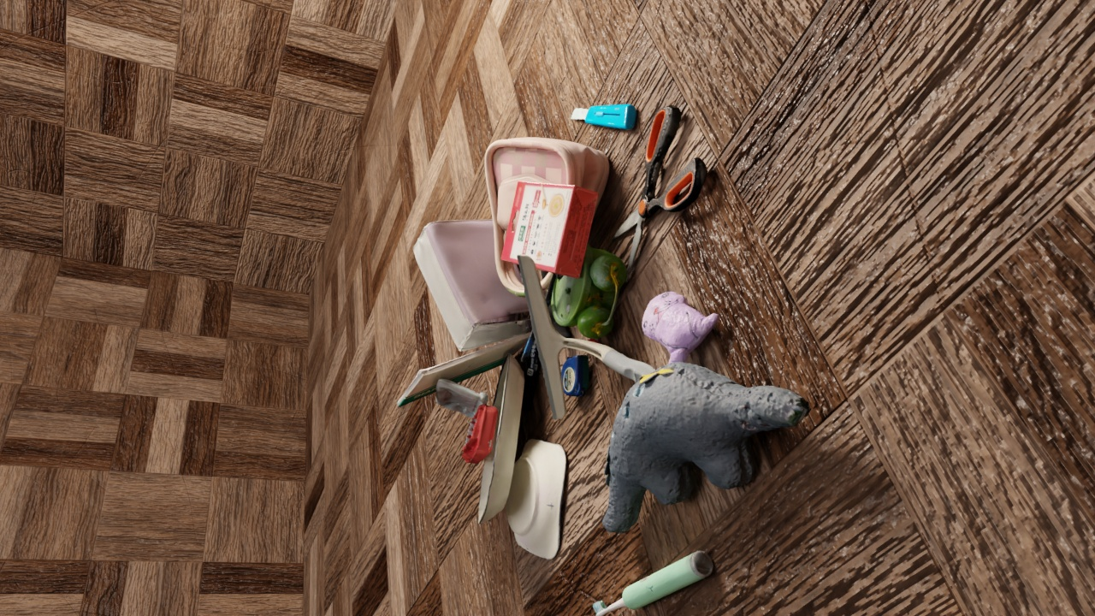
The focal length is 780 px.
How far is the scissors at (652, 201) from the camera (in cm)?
97.2
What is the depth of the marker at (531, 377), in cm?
122.7
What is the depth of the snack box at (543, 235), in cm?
103.6
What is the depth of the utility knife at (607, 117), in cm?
114.8
